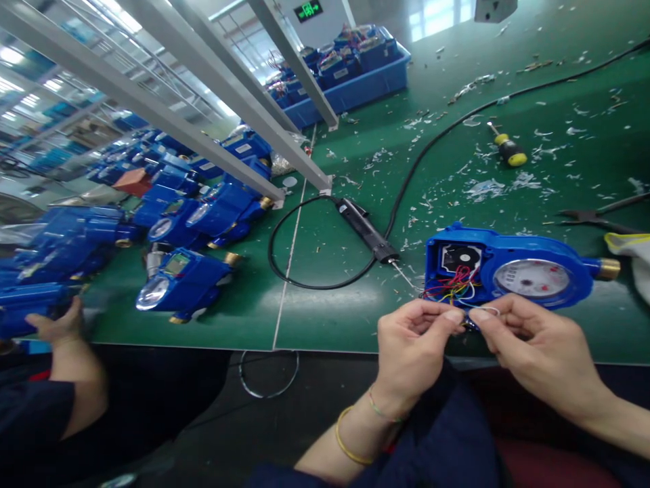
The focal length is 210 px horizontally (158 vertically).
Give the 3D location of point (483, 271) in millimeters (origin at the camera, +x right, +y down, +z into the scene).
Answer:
(162, 38, 191)

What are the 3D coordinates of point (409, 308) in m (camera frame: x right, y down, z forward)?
(0.083, 0.086, 0.198)

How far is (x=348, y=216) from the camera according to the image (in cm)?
38.5

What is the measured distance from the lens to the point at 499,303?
0.165m

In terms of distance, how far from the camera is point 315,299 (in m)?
0.374

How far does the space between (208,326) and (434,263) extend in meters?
0.457

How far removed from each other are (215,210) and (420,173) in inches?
16.56

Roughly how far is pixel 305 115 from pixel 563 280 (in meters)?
0.796

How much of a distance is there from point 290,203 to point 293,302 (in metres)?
0.303

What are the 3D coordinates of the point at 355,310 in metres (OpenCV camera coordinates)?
(0.048, 0.136, 0.325)

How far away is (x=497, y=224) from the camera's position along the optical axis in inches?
10.89

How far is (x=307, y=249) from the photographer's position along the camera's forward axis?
44.0 centimetres

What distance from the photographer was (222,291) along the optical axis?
1.657 feet

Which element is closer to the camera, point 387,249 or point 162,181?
point 387,249

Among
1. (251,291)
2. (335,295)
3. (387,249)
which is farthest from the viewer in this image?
(251,291)

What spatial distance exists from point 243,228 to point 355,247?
27.3cm

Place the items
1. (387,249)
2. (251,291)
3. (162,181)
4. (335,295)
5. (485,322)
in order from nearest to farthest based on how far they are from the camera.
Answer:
(485,322) < (387,249) < (335,295) < (251,291) < (162,181)

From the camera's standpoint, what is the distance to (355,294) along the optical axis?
340mm

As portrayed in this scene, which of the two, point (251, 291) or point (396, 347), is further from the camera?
point (251, 291)

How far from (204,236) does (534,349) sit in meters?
0.666

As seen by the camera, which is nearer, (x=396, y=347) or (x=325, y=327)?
(x=396, y=347)

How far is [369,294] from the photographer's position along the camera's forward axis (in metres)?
0.328

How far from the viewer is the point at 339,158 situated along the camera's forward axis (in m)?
0.538
